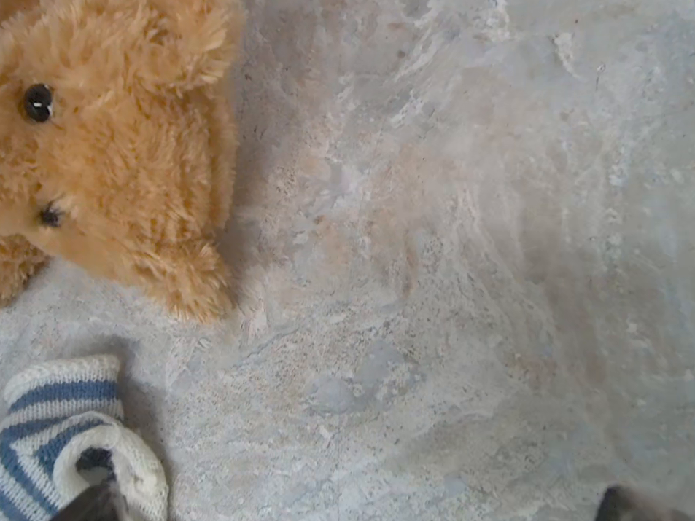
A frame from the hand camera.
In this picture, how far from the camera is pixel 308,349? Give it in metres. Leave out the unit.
0.23
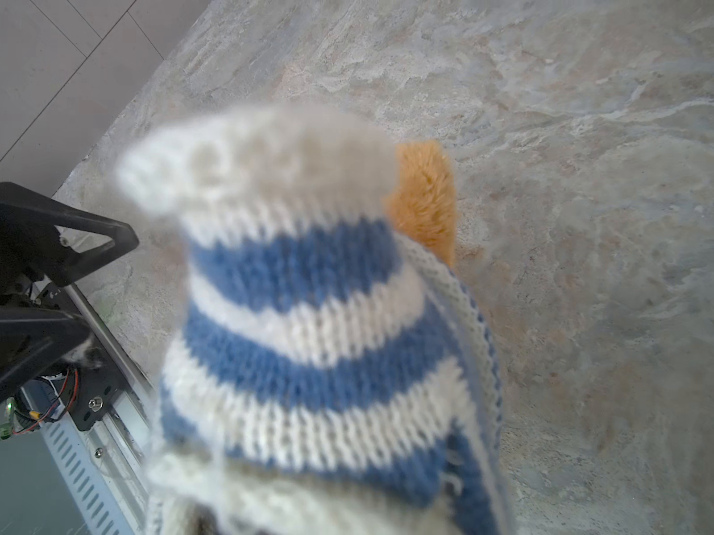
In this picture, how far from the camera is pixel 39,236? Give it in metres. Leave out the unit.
0.16
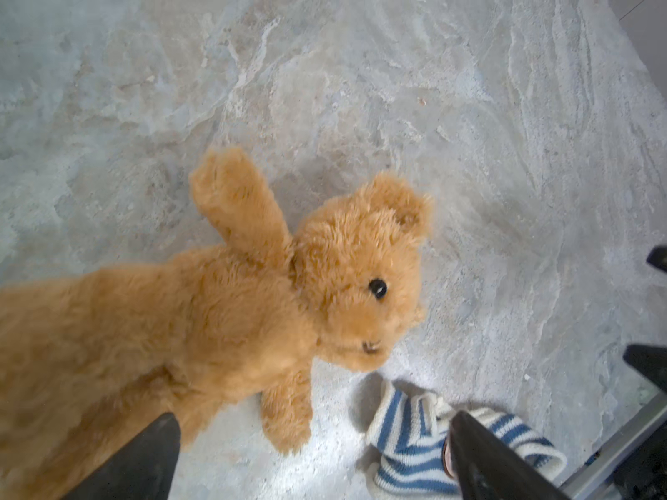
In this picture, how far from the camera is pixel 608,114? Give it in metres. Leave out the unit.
0.40
